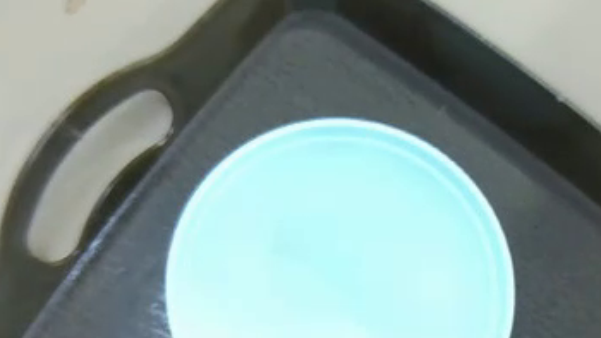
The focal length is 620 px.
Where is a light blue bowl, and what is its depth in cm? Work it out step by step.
Pixel: (340, 277)
Edges: (167, 292), (512, 292)
Size in the image = 512 − 167 = 345 px
True size ≈ 11.1 cm
Depth = focal length × true size ÷ size in the image = 620 × 11.1 ÷ 345 = 19.9 cm
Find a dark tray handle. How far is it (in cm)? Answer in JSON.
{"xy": [122, 84], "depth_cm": 22.4}
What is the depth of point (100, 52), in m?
0.253
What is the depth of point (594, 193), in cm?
26.7
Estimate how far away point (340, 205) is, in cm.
20.2
